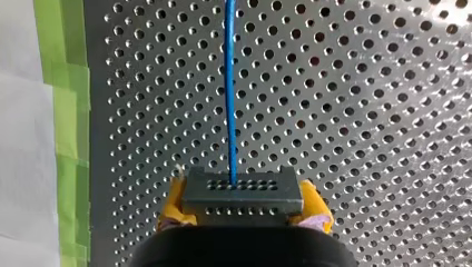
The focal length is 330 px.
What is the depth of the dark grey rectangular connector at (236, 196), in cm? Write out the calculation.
Real size ≈ 4.0 cm
Edge pixels: (183, 196), (301, 196)
Size in the image = 301 - 183 = 118 px
Distance = focal length * real size / size in the image = 330 * 4.0 / 118 = 11.2 cm
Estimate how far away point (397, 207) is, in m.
0.339
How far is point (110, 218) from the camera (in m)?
0.405
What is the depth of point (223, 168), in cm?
35.2
